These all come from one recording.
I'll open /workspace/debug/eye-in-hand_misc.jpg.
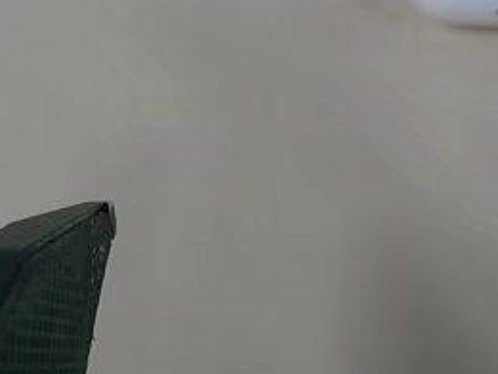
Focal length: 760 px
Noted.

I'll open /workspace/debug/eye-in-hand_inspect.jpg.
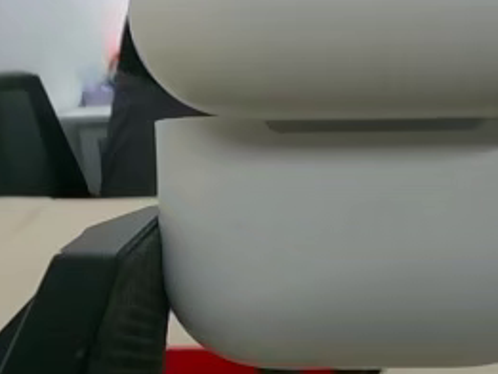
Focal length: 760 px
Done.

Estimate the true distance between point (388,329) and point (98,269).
3.3 cm
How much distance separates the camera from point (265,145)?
8.5 cm
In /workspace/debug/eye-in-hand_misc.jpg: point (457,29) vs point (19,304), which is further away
point (457,29)
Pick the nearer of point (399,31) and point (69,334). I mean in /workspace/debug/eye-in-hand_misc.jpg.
point (69,334)
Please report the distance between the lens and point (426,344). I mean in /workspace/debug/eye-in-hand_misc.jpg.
11.9 cm
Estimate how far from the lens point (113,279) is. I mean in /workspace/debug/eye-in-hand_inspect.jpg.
7.8 cm
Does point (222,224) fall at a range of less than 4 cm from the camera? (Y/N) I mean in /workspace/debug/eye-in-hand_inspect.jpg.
N
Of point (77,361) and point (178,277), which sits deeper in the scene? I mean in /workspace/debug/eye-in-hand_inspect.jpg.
point (178,277)
